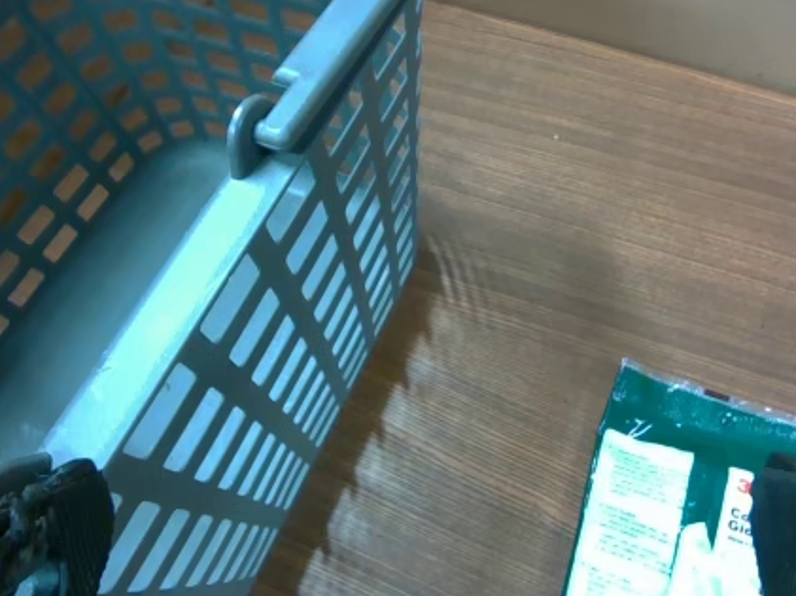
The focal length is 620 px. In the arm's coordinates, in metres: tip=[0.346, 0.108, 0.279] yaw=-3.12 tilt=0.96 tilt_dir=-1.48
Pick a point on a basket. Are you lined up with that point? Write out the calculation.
Basket: pixel (118, 275)
Spot straight below the gripper: (476, 579)
Offset right in the image: about -0.239 m
Offset up in the image: about 0.184 m
Image right, in the arm's axes = (cos(yaw), sin(yaw)) = (cos(-3.12), sin(-3.12)) = (-1.000, -0.022)
Image up, in the arm's axes = (-sin(yaw), cos(yaw)) = (0.022, -1.000)
Move = offset right * image right + offset up * image up = -0.239 * (-1.000, -0.022) + 0.184 * (0.022, -1.000) = (0.243, -0.179) m
Goal = tip + move = (0.346, 0.108) + (0.243, -0.179) = (0.589, -0.071) m
Length of the move = sqrt(0.243^2 + (-0.179)^2) = 0.302 m
Lined up (within 0.02 m)? 0.302 >= 0.02, so no
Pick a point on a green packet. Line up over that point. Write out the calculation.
Green packet: pixel (689, 441)
Spot straight below the gripper: (476, 579)
Offset right in the image: about 0.128 m
Offset up in the image: about 0.073 m
Image right, in the arm's axes = (cos(yaw), sin(yaw)) = (cos(-3.12), sin(-3.12)) = (-1.000, -0.022)
Image up, in the arm's axes = (-sin(yaw), cos(yaw)) = (0.022, -1.000)
Move = offset right * image right + offset up * image up = 0.128 * (-1.000, -0.022) + 0.073 * (0.022, -1.000) = (-0.126, -0.076) m
Goal = tip + move = (0.346, 0.108) + (-0.126, -0.076) = (0.220, 0.032) m
Length of the move = sqrt((-0.126)^2 + (-0.076)^2) = 0.147 m
Lined up before moving (within 0.02 m)? 0.147 >= 0.02, so no
